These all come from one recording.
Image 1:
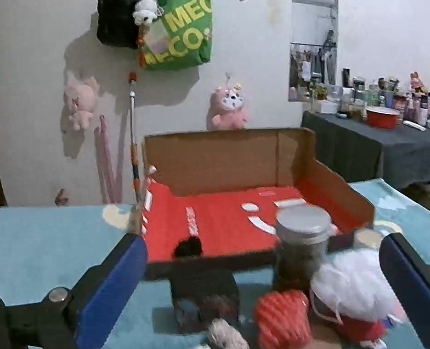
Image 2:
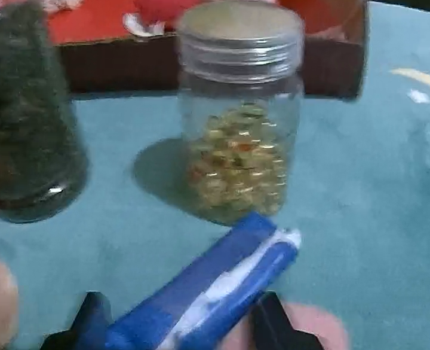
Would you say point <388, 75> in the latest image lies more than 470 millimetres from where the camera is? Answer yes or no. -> No
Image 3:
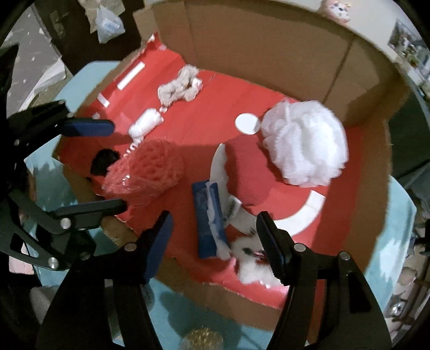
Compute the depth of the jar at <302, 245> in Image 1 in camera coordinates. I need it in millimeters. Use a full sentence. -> The camera's distance to the jar at <302, 245> in Image 1 comes out to 255 millimetres.
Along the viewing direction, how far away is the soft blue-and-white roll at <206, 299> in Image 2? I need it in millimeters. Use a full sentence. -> The soft blue-and-white roll at <206, 299> in Image 2 is at a depth of 108 millimetres.
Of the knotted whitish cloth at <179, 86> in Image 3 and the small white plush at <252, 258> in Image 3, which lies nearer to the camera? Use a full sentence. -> Out of the knotted whitish cloth at <179, 86> in Image 3 and the small white plush at <252, 258> in Image 3, closest to the camera is the small white plush.
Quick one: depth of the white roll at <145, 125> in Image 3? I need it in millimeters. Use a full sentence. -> The distance from the camera to the white roll at <145, 125> in Image 3 is 188 millimetres.
